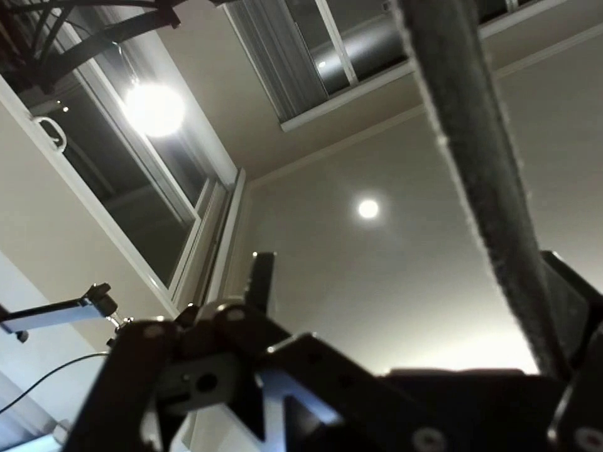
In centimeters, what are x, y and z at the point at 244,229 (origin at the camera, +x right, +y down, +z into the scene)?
(-45.0, 2.7, 364.0)

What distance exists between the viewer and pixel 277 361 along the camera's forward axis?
9.0 cm

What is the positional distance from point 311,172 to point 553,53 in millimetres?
2305

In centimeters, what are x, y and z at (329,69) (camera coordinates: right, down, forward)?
(25.4, -141.3, 414.7)

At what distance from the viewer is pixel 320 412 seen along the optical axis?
3.21 inches

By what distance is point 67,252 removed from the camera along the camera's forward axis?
1.800 m

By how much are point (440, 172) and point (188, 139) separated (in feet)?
6.387

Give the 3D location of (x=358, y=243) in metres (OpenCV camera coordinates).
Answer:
(0.355, 0.110, 2.826)

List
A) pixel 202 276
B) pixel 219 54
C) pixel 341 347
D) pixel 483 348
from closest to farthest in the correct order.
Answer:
1. pixel 483 348
2. pixel 341 347
3. pixel 202 276
4. pixel 219 54

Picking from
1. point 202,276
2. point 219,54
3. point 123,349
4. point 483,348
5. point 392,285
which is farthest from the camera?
point 219,54

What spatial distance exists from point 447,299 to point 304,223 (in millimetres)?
1433

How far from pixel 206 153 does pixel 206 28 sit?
100.5 centimetres

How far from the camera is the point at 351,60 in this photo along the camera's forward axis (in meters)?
4.154

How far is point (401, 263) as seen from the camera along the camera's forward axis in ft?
8.170

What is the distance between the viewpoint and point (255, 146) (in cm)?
425.8

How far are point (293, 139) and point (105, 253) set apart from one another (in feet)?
8.347

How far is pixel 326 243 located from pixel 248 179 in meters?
1.636

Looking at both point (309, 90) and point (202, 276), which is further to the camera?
point (309, 90)

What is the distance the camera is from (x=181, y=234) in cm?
321.3

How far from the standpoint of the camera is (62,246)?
179.0 centimetres

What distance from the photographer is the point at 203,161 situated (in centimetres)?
378.3

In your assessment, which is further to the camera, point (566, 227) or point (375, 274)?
point (375, 274)
